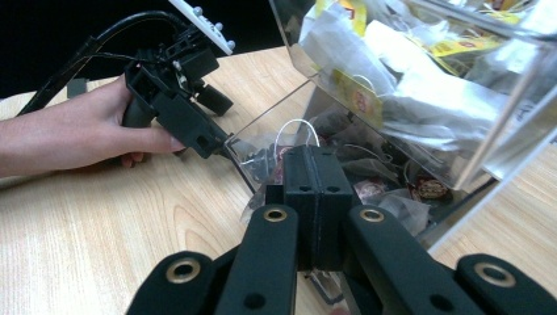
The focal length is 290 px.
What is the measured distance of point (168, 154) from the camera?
30.2 centimetres

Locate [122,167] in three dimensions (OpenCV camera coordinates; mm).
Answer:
(-154, 10, 283)

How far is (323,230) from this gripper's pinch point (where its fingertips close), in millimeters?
34

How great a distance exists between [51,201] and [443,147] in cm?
29.8

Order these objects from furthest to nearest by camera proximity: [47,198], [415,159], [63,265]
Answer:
[47,198]
[63,265]
[415,159]

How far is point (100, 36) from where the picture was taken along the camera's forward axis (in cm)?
23.9

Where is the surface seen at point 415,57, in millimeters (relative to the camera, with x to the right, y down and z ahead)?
(57, -42, 118)

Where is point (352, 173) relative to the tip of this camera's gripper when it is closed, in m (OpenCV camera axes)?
(0.040, 0.004, 0.073)

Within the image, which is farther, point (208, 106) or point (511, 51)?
point (208, 106)

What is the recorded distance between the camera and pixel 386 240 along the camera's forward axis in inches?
2.48

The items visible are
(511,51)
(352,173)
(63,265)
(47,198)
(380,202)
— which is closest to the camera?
(511,51)

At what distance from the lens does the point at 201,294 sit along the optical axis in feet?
0.168

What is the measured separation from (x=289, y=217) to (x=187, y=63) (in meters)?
0.200

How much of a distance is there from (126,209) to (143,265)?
0.192 ft

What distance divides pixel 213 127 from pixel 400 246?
21.3 centimetres

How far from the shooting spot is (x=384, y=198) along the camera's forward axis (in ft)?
0.514

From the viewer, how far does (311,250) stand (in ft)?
0.275

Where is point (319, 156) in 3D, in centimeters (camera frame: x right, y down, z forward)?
(1.7, 0.0, 11.7)

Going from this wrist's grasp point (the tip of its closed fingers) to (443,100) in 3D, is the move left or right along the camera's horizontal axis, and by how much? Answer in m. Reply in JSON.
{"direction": "right", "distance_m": 0.055}

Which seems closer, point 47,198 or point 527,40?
point 527,40

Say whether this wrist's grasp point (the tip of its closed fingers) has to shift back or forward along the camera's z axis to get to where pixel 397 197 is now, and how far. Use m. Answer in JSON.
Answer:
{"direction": "forward", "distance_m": 0.037}

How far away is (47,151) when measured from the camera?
21.6 cm

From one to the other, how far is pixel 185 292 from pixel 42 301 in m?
0.212

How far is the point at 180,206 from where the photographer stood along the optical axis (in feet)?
0.844

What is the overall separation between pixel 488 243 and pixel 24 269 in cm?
38.2

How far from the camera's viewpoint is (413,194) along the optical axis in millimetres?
164

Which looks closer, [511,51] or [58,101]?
[511,51]
